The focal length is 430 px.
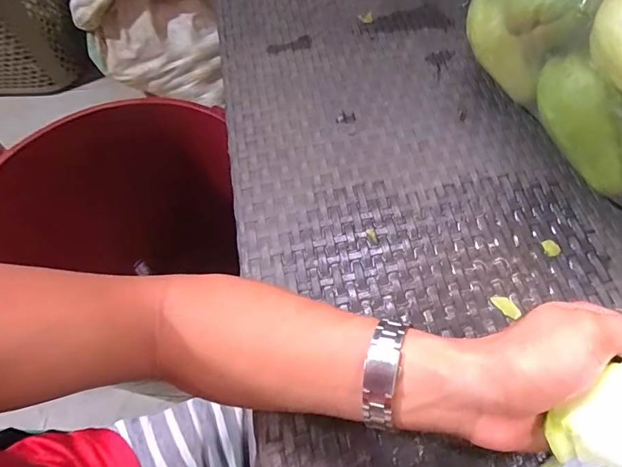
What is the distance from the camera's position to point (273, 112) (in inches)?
18.83

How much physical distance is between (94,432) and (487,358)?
0.484m

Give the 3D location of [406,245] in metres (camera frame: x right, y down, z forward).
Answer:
(0.092, 0.011, 0.395)

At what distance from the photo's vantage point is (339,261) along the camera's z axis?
15.42 inches

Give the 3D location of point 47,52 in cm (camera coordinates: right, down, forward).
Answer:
(-73.6, -51.8, 133.9)

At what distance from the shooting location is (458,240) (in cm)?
39.5

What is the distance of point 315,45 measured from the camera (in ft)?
1.730

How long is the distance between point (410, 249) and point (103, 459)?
1.273ft

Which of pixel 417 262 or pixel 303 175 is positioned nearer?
pixel 417 262

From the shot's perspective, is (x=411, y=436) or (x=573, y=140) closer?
(x=411, y=436)

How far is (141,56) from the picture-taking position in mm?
1253

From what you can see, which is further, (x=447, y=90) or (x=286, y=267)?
(x=447, y=90)

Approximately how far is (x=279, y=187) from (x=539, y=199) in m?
0.262

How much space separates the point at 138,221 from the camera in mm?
819

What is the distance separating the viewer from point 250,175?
0.446 m

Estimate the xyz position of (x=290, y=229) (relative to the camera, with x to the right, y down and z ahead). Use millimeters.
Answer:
(-16, -4, 413)

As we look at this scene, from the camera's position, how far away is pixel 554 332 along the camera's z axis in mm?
212

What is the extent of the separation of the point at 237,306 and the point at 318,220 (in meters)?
0.136

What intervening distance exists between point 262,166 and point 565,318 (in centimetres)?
31.9

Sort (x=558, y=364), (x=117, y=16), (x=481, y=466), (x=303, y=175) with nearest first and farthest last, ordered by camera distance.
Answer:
(x=558, y=364) → (x=481, y=466) → (x=303, y=175) → (x=117, y=16)

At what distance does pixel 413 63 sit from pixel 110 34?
1.015 metres

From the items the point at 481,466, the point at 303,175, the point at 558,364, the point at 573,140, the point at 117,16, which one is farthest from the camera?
the point at 117,16

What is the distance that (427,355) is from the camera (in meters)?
0.241
